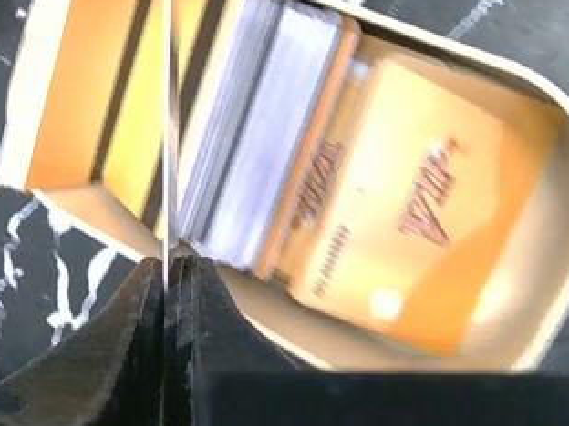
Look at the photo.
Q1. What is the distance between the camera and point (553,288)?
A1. 20.0 centimeters

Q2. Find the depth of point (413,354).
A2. 24.0 centimeters

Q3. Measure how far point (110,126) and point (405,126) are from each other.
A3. 10.5 centimeters

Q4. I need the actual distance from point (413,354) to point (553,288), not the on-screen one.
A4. 5.6 centimeters

